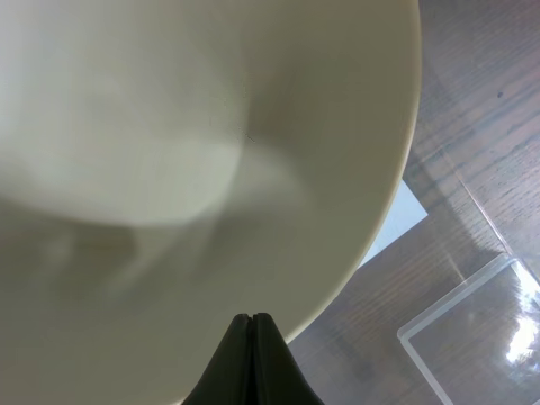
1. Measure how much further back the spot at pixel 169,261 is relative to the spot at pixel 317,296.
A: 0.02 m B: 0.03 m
B: 0.03 m
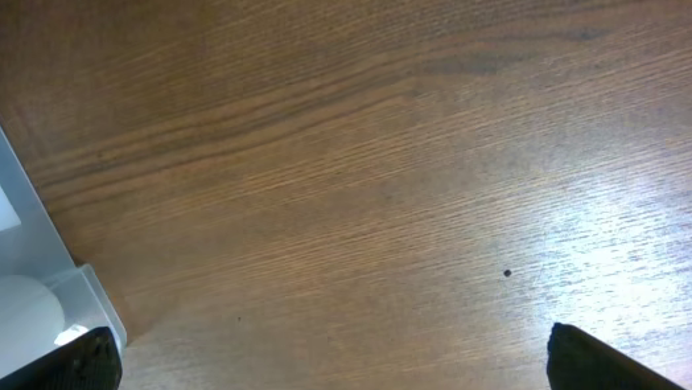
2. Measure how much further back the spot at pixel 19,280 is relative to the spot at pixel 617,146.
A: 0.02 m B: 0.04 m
B: 0.04 m
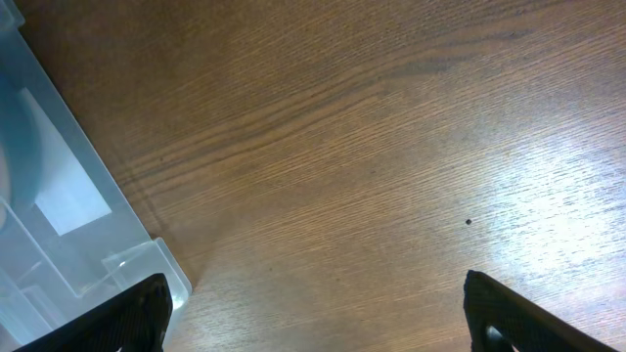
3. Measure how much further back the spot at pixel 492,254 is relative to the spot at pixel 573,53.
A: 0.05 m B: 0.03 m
A: 0.05 m
